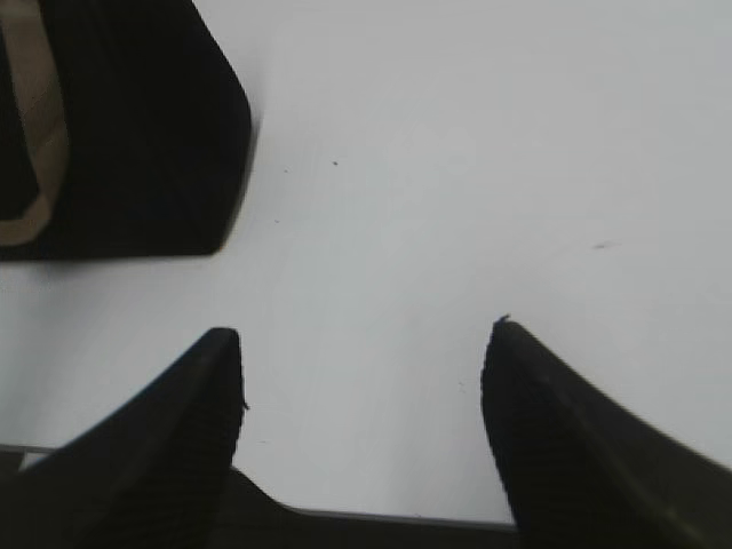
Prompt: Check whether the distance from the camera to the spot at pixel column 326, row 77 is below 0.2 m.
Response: no

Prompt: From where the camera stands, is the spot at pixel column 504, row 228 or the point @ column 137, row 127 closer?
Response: the point @ column 137, row 127

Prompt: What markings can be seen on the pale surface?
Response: It has a few small dark specks and marks scattered across it.

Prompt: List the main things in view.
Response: white surface, black object with tan part, two dark gripper fingers

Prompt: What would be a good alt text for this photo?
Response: A robot gripper's two dark fingers reach over a mostly bare white surface, with a black and tan object in the top left corner.

